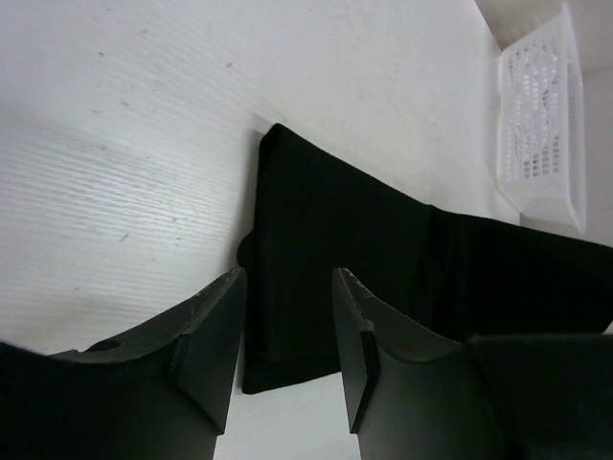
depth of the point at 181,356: 7.9 centimetres
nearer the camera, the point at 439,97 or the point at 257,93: the point at 257,93
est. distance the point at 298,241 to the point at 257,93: 10.5 centimetres
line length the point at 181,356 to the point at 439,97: 48.8 centimetres
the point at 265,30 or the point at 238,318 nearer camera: the point at 238,318
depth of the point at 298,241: 26.5 centimetres
